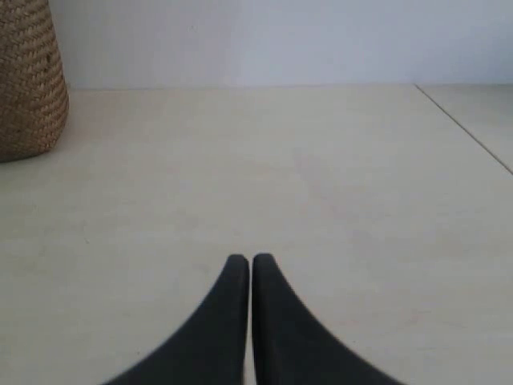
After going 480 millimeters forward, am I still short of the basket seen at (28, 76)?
No

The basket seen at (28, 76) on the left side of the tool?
Yes

